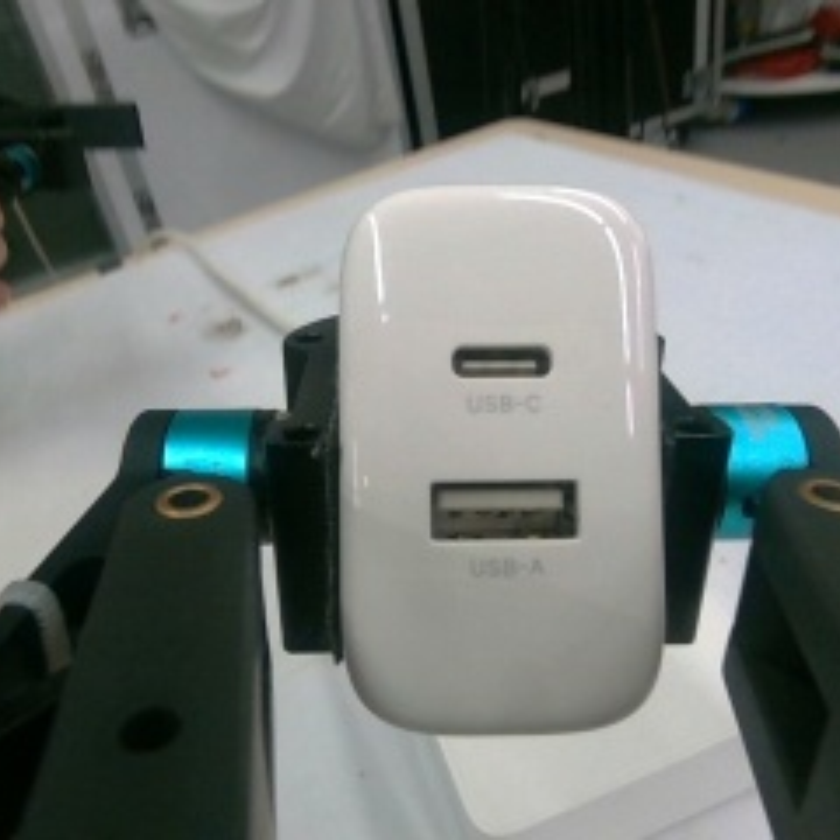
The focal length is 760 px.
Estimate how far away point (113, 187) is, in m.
1.98
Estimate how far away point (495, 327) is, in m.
0.08
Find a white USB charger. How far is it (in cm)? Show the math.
Pixel: (498, 456)
Opposite edges: (497, 186), (504, 732)
Apparent size = √((504 - 497)² + (732 - 186)²) = 546 px
Actual size ≈ 5.9 cm
Distance = focal length × actual size / apparent size = 760 × 5.9 / 546 = 8.2 cm
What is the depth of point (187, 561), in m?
0.07
